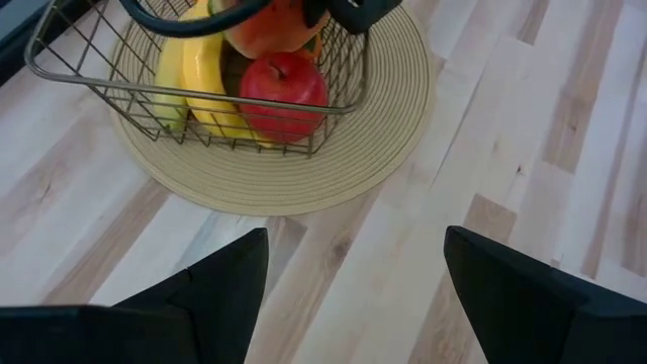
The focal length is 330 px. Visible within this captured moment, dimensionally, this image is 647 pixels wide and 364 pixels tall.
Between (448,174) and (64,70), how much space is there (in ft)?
1.42

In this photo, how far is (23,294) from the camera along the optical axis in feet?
0.91

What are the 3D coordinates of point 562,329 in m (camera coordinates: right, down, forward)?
(0.044, 0.027, 0.060)

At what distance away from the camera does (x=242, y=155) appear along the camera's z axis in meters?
0.33

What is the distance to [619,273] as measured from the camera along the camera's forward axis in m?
0.32

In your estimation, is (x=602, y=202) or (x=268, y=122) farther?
(x=602, y=202)

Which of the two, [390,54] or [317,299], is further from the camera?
[390,54]

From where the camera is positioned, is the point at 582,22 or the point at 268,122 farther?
the point at 582,22

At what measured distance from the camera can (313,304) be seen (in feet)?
0.95

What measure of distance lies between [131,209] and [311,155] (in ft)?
0.59

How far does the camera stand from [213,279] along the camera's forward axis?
2.74 inches

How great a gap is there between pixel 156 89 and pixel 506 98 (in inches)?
14.50

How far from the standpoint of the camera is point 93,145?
32.8 centimetres

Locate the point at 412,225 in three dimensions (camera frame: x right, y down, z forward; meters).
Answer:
(0.085, 0.040, 0.321)

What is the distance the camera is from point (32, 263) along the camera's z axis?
0.936 feet

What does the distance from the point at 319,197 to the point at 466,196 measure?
0.15 m

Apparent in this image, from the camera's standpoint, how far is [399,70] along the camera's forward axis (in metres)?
0.38

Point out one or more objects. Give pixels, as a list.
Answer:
- red apple (285, 96)
